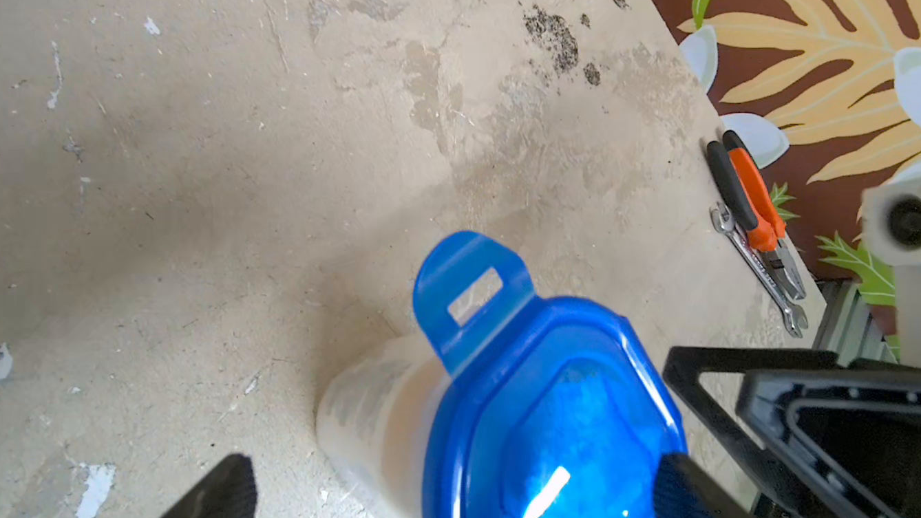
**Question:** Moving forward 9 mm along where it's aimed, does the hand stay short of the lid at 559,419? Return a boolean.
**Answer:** true

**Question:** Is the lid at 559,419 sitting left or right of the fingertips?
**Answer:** right

